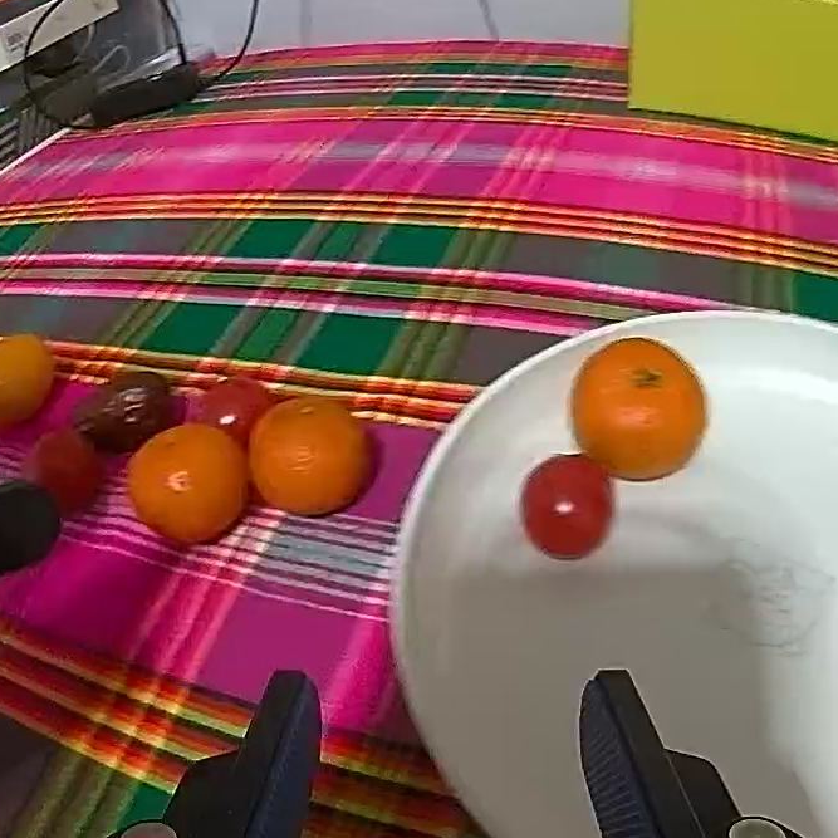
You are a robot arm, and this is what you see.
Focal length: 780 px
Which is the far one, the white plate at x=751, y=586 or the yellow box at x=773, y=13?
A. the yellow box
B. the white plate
A

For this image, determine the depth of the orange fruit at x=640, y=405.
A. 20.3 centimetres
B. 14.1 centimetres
A

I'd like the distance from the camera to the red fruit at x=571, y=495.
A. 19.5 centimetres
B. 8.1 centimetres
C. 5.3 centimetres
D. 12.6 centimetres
A

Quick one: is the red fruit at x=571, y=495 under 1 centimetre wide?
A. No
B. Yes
A

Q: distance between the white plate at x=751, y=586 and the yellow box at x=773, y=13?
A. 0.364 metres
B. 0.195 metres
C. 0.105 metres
A

